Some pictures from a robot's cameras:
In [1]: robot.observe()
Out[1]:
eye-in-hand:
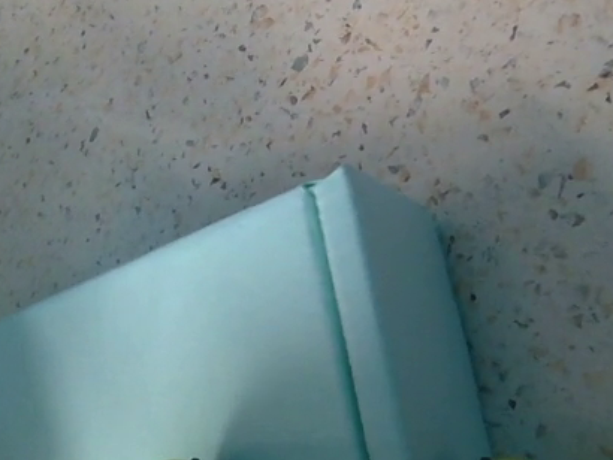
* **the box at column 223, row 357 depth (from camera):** 9.9 cm
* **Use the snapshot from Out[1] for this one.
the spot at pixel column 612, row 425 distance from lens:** 10.0 cm
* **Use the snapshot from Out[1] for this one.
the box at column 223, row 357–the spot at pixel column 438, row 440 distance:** 3.8 cm
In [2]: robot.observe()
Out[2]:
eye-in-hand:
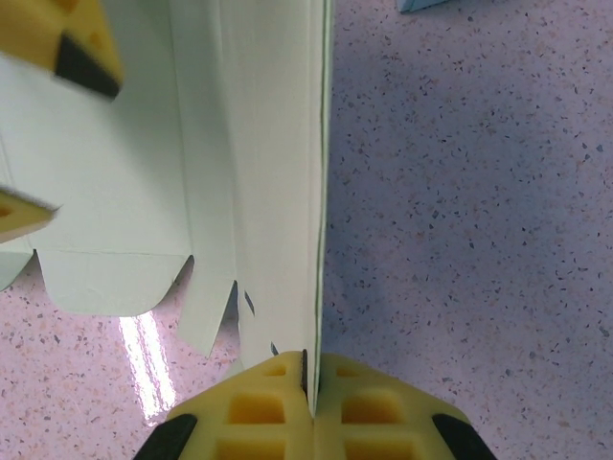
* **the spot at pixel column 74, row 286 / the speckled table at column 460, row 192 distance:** 23.6 cm
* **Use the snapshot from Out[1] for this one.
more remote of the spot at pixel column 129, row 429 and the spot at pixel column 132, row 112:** the spot at pixel column 132, row 112
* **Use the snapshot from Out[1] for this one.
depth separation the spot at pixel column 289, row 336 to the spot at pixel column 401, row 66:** 4.7 cm
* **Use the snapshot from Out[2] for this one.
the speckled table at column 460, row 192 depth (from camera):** 22.4 cm
